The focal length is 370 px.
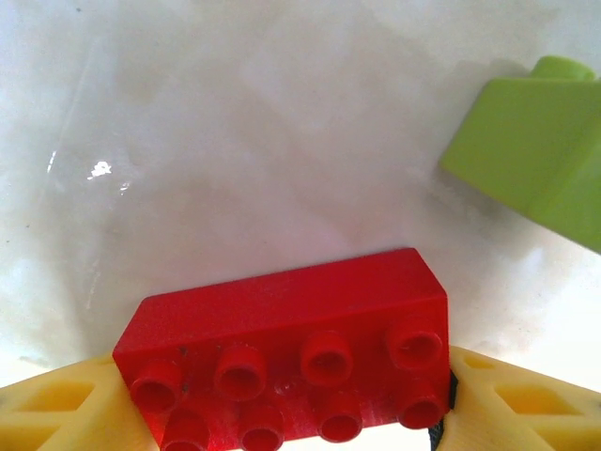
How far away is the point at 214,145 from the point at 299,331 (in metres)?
0.040

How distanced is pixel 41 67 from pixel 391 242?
77 millimetres

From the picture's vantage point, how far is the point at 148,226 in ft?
0.260

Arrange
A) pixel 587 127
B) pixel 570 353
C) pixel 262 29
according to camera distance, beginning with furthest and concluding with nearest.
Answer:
1. pixel 570 353
2. pixel 262 29
3. pixel 587 127

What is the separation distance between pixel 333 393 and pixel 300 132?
53 mm

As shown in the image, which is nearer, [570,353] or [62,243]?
[62,243]

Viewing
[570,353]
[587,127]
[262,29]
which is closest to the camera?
[587,127]

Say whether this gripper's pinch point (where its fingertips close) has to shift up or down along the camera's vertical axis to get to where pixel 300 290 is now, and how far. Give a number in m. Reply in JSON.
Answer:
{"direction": "up", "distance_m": 0.021}

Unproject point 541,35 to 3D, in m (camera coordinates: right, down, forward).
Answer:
(0.046, -0.036, 0.068)

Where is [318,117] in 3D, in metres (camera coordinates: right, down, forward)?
(0.005, -0.022, 0.072)

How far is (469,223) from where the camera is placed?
0.272 ft

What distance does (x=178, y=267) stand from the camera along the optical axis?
0.083 m

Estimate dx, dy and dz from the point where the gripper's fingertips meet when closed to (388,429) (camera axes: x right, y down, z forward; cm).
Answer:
(2.7, 2.5, 1.5)

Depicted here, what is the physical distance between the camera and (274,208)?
0.079 m

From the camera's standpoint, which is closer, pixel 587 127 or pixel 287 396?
pixel 587 127

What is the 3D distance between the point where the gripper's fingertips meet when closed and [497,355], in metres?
0.054

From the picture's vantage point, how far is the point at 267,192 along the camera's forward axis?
0.255 feet

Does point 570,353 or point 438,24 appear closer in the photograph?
point 438,24

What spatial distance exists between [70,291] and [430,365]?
0.080 metres

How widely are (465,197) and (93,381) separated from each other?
8.5 cm

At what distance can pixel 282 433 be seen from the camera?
2.94 inches

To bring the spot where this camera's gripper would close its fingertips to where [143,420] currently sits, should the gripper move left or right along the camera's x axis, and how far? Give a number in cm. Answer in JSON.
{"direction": "left", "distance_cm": 3.3}

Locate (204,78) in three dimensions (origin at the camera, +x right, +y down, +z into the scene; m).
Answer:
(-0.017, -0.028, 0.068)

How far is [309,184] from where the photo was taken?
78 millimetres

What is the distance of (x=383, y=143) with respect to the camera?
0.075 metres

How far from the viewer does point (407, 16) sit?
66 mm

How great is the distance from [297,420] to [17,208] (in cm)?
7.4
